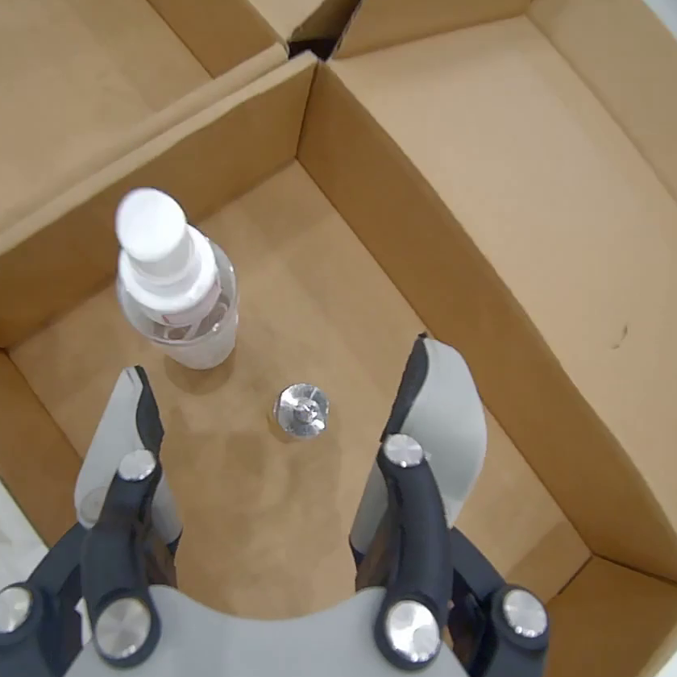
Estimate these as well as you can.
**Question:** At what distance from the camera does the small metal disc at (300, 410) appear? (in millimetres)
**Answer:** About 169 mm.

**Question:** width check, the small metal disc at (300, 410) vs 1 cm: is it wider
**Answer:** Yep.

